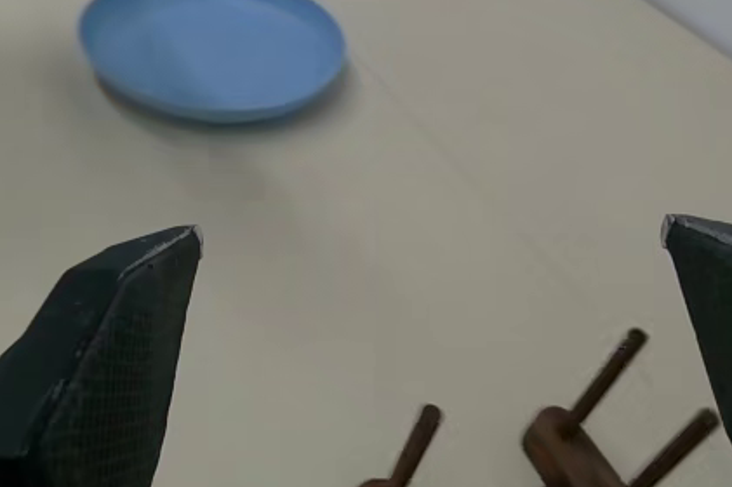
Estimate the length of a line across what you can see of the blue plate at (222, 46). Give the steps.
Physical size ≈ 18.1 cm
Endpoints: (84, 46), (345, 46)
Apparent size = 345 - 84 = 261 px
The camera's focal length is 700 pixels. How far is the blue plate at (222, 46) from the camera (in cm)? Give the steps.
Depth = focal length × physical size / apparent size = 700 × 18.1 / 261 = 48.5 cm
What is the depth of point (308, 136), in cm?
47.1
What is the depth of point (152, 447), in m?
0.083
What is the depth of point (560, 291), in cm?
40.6
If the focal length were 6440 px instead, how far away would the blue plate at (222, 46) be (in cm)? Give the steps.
Depth = focal length × physical size / apparent size = 6440 × 18.1 / 261 = 446.6 cm
